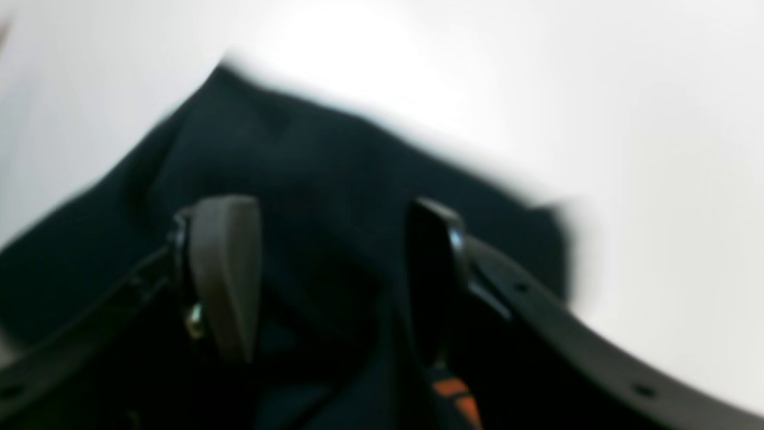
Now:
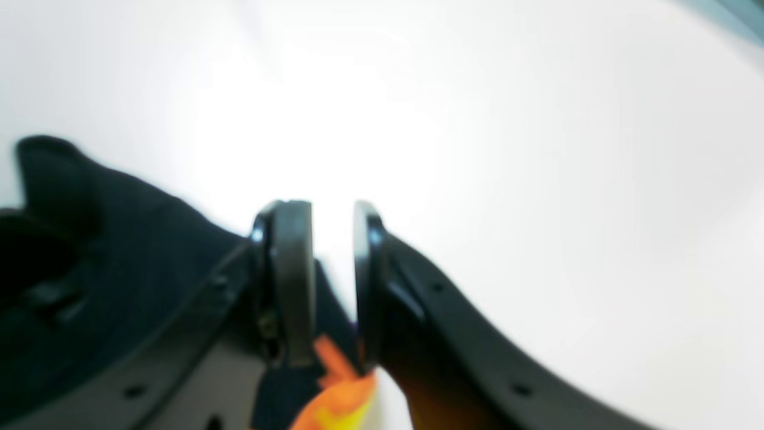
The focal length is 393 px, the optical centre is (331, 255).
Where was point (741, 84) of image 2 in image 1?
out of view
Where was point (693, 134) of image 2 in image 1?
out of view
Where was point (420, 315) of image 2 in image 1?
on the gripper
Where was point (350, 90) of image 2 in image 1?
[512, 60]
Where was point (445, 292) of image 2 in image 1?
on the gripper
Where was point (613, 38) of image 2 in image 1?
out of view
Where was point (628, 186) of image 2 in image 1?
out of view
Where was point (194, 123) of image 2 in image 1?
[342, 75]
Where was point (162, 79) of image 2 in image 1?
[312, 22]
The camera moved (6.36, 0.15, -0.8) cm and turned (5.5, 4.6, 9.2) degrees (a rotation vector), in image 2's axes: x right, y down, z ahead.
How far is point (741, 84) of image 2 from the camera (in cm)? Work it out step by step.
Match in image 1: out of view, so can't triangulate
Estimated depth ≈ 31.2 cm
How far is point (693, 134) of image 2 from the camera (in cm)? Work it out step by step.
Match in image 1: out of view, so can't triangulate
Estimated depth ≈ 29.3 cm
